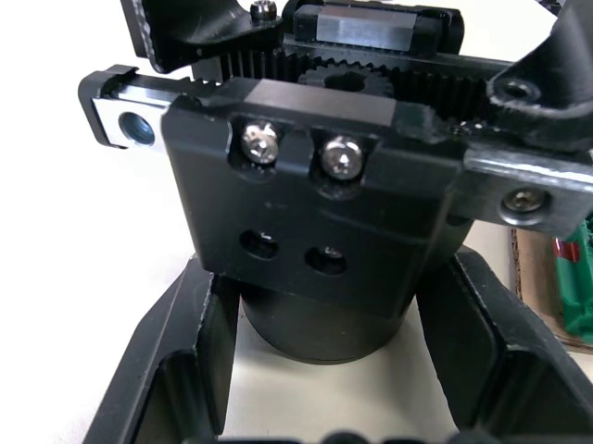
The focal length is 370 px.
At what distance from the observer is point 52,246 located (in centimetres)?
11.2

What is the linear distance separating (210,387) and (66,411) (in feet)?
0.144

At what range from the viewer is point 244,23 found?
0.065m

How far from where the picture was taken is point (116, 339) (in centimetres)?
9.2

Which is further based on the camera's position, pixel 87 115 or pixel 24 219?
pixel 24 219

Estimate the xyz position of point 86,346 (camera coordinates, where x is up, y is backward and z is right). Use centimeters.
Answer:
(-3.2, -9.1, -5.3)

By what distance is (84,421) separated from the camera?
0.259 feet

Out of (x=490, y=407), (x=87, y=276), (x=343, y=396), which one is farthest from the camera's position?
(x=87, y=276)

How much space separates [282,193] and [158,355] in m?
0.032

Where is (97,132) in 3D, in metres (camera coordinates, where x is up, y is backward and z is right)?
(0.017, -0.069, -0.038)

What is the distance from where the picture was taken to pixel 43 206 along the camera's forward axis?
0.405ft

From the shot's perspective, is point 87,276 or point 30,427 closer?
point 30,427

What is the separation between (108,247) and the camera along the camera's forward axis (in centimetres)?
11.1

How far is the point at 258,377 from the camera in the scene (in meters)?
0.086

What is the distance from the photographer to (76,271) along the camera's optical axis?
0.347ft

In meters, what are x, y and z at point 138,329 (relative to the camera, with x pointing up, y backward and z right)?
(-0.019, -0.061, -0.027)

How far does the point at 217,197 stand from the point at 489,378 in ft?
0.171

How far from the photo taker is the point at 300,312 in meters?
0.071

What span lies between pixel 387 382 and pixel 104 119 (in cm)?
8.2

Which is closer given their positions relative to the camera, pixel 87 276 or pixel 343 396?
pixel 343 396

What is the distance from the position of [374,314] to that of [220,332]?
0.095 ft

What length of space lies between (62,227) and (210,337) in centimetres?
8.5

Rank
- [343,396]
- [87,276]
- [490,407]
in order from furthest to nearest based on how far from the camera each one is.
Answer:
[87,276], [343,396], [490,407]
